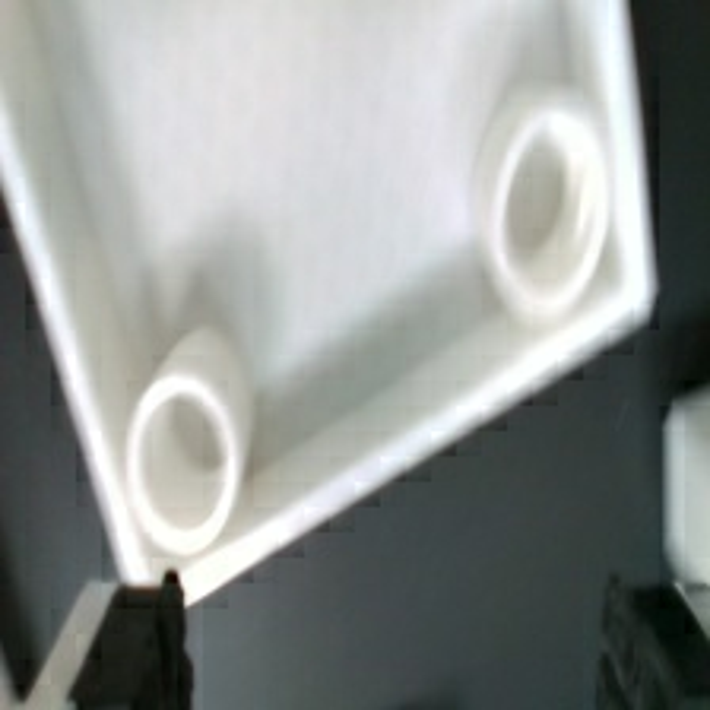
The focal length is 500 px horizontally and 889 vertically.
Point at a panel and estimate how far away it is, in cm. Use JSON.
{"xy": [318, 223], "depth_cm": 16.8}
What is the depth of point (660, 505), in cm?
19.3
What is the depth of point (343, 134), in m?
0.163
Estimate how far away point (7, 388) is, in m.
0.173
